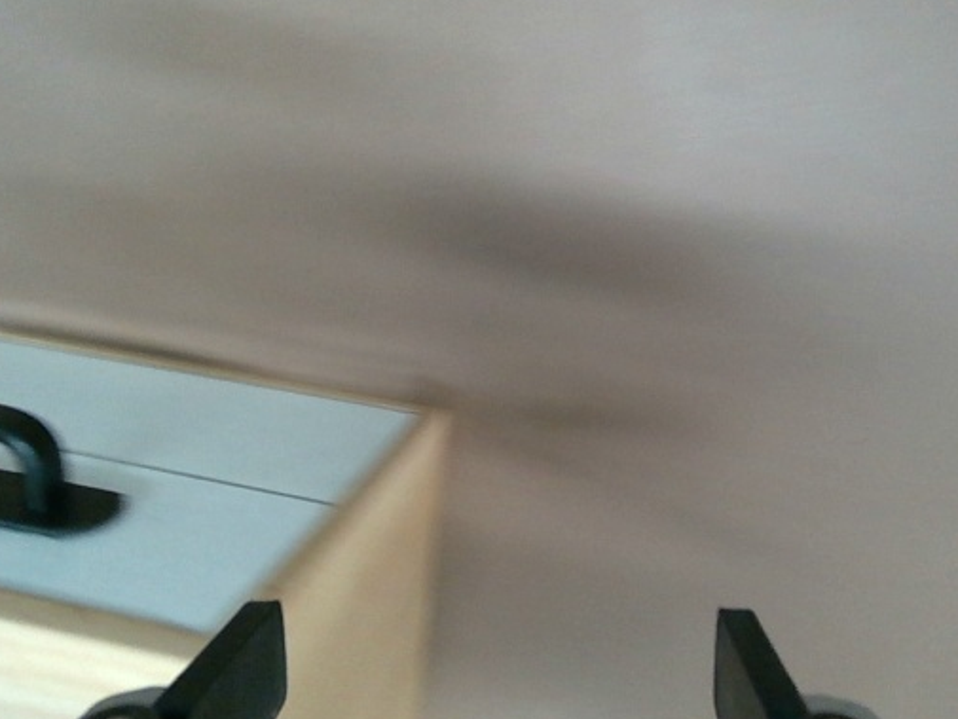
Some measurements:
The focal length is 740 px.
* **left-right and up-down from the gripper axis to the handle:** 166 millimeters to the left; 28 millimeters up
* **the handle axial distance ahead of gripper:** 77 millimeters
